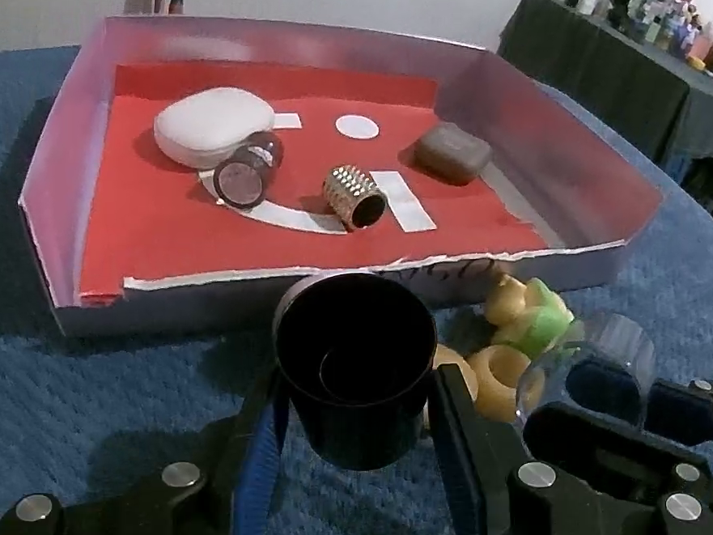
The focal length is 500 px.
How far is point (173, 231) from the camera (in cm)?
23.8
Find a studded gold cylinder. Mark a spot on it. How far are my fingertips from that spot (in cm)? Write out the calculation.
Where the fingertips would meet: pixel (353, 382), depth ≈ 13.1 cm
Studded gold cylinder: pixel (352, 193), depth ≈ 26.4 cm
Ahead = object depth - fingertip depth = 26.4 - 13.1 = 13.3 cm
Right of the fingertips ≈ -0.1 cm
Down from the fingertips ≈ -6.6 cm
Distance = sqrt(ahead^2 + right^2 + down^2) = sqrt(13.3^2 + (-0.1)^2 + (-6.6)^2) = 14.8 cm
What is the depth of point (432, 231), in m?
0.29
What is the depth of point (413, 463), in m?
0.17
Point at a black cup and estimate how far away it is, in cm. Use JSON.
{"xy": [352, 336], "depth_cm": 13.3}
